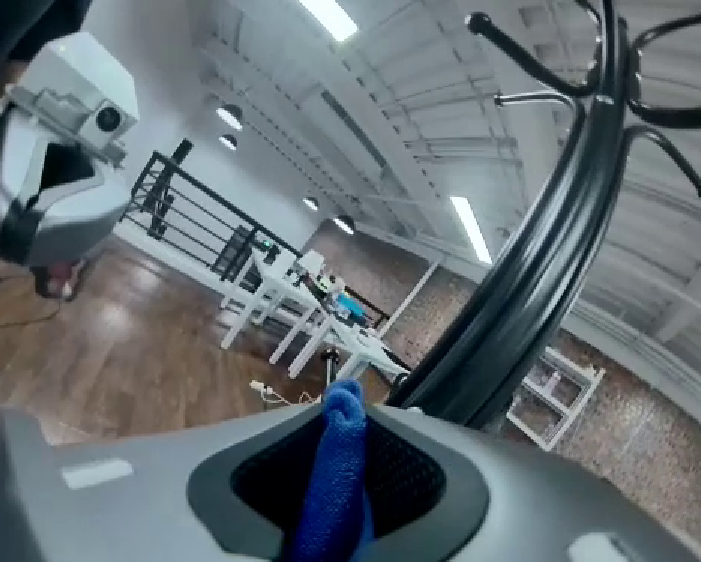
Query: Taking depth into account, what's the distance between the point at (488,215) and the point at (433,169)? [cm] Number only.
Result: 99.9
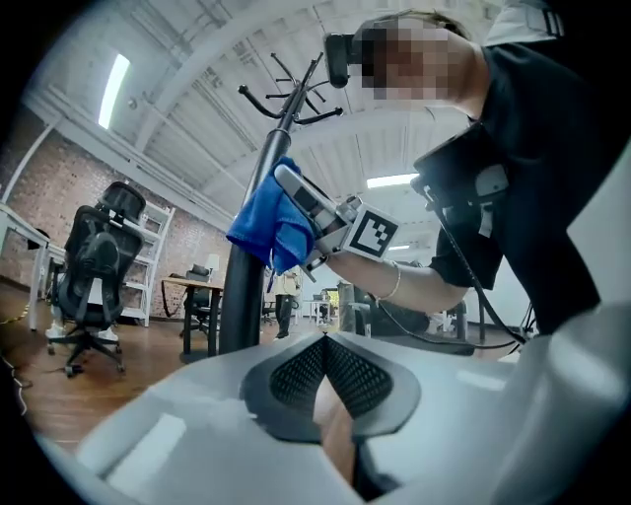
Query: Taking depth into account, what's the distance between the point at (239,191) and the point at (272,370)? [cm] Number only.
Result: 367.2
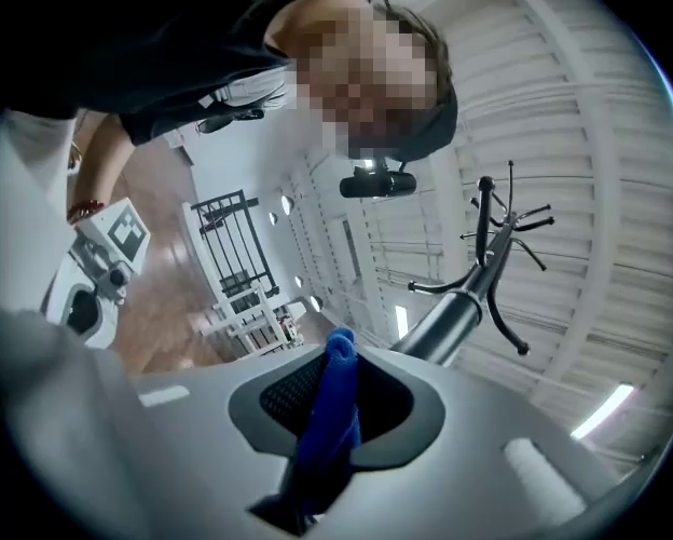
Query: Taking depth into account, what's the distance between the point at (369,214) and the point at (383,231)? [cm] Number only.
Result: 43.4
